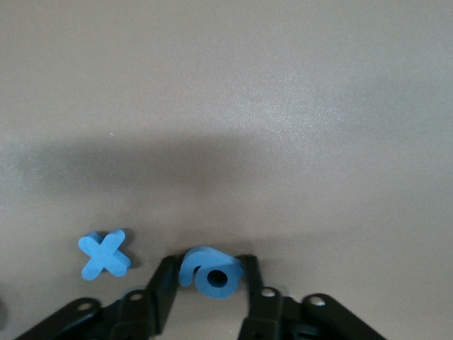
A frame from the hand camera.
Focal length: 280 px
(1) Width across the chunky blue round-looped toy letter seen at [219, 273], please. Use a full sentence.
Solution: Measured across, the chunky blue round-looped toy letter seen at [219, 273] comes to 3.3 centimeters.
